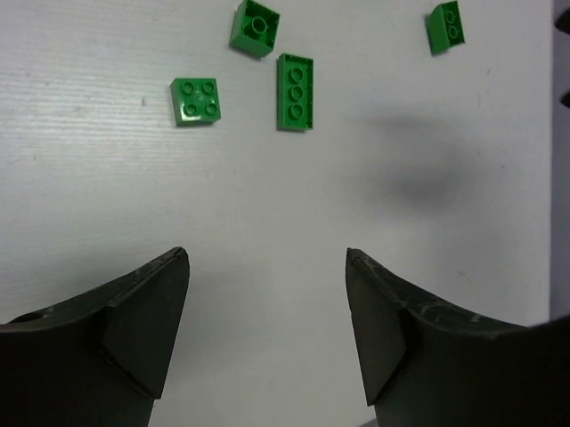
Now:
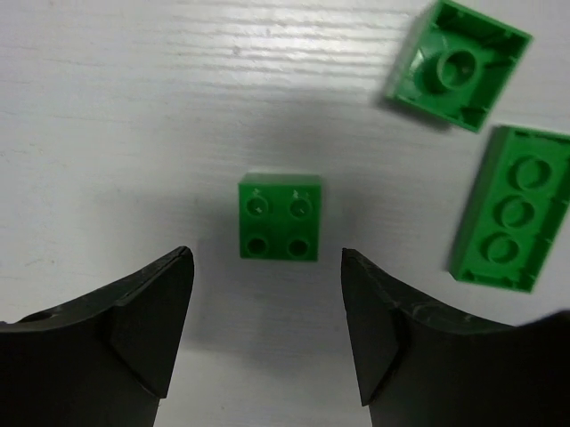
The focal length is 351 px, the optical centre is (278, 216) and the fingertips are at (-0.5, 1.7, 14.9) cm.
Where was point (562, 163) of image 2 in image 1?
[305, 68]
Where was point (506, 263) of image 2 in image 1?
[300, 117]
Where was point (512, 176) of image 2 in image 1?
[290, 77]
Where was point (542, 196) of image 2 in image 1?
[303, 85]
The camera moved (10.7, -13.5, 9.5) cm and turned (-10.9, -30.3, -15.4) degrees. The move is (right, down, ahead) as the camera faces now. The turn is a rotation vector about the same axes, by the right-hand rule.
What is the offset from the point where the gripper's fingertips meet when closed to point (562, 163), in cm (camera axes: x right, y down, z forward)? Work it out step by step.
In image 1: (305, 68)
Lens distortion: small
Without the rotation = (305, 68) rotated by (10.9, 30.3, 15.4) degrees = (610, -25)
Parallax in y = -25 − 163 = -188 px
Pixels from centre = -25 − 216 = -241 px
Depth = (focal length × move down − pixels from centre × move ahead) / parallax = (351 × (-13.5) − (-241) × 9.5) / (-188) = (-4738.5 − (-2289.5)) / (-188) = -2449 / (-188) = 13.0 cm
Right of the camera ≈ 10.7 cm
Down from the camera ≈ -2.0 cm
From the fingertips = (right, down, depth) − fingertips = (10.7, -2.0, 13.0) − (-0.5, 1.7, 14.9) = (11.2, -3.7, -1.9) cm
Would closing now pinch that exact spot? no
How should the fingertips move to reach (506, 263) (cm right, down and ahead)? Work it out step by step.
In image 1: (300, 117)
Lens distortion: small
Without the rotation = (300, 117) rotated by (10.9, 30.3, 15.4) degrees = (573, 48)
Parallax in y = 48 − 263 = -215 px
Pixels from centre = 48 − 216 = -168 px
Depth = (focal length × move down − pixels from centre × move ahead) / parallax = (351 × (-13.5) − (-168) × 9.5) / (-215) = (-4738.5 − (-1596)) / (-215) = -3142.5 / (-215) = 14.6 cm
Right of the camera = (x − centre x) × depth / focal length = (506 − 278) × 14.6 / 351 = 9.5 cm
Down from the camera = (y − centre y) × depth / focal length = (263 − 216) × 14.6 / 351 = 2.0 cm
From the fingertips = (right, down, depth) − fingertips = (9.5, 2.0, 14.6) − (-0.5, 1.7, 14.9) = (10.0, 0.3, -0.3) cm
Would closing now pinch that exact spot? no
